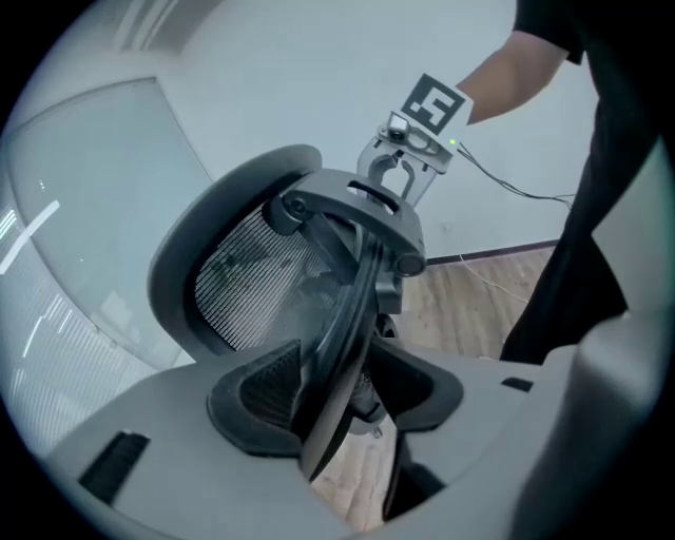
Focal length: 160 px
Question: How far off is the spot at <286, 136> from whoever took this picture? Round it. Don't use digits.
Answer: seventy-nine centimetres

Question: Find out if the spot at <457, 300> is farther than 70 centimetres from the camera
Answer: yes

Question: How far does the spot at <334, 159> lie from the point of view of this shot? Round it. Don't use digits.
Answer: eighty-seven centimetres

Question: Report the depth value at the spot at <305, 135>. Round it. Don't use digits.
Answer: seventy-eight centimetres

Question: Along the viewing direction, how far away is the spot at <310, 141>? Round it. Don't use digits.
Answer: eighty centimetres

Question: How far from the camera would you say the spot at <316, 123> is? Round it. Don't use digits.
Answer: seventy-two centimetres

Question: i need the depth for the spot at <358, 148>
Round it. Don't use digits.
Answer: seventy-nine centimetres

